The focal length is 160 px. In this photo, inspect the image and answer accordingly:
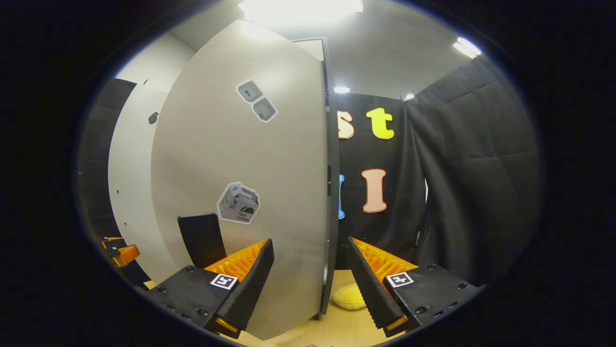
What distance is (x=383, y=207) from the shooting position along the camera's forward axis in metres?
0.86

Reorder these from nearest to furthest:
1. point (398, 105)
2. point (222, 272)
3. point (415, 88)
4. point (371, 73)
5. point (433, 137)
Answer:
point (222, 272), point (433, 137), point (415, 88), point (398, 105), point (371, 73)

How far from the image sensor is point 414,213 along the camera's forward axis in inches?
30.09

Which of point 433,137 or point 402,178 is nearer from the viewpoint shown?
point 433,137

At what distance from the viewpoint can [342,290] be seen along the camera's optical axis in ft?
1.50

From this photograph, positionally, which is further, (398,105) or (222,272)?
(398,105)

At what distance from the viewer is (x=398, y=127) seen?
36.45 inches

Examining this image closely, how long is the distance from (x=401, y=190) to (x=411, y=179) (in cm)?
10.7

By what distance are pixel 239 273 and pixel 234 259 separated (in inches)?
0.89

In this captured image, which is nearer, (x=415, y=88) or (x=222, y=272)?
(x=222, y=272)

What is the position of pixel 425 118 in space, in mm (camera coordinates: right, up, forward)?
(750, 423, 707)

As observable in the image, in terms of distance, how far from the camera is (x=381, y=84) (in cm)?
105.5

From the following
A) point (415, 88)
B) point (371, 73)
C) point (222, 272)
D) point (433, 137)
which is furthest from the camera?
point (371, 73)

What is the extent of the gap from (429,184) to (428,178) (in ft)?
0.15

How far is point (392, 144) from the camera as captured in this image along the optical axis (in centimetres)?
91.0

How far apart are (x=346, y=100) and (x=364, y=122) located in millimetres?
215

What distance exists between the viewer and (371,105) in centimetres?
93.9

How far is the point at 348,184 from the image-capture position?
84.7 cm

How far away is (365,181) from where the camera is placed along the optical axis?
865 millimetres

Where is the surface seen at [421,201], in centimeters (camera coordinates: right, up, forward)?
(69.0, -16.6, 74.5)

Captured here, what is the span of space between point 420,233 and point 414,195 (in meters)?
0.28

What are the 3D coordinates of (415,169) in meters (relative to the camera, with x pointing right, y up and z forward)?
(0.681, 0.056, 0.817)

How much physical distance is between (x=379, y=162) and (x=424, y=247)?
68.4cm
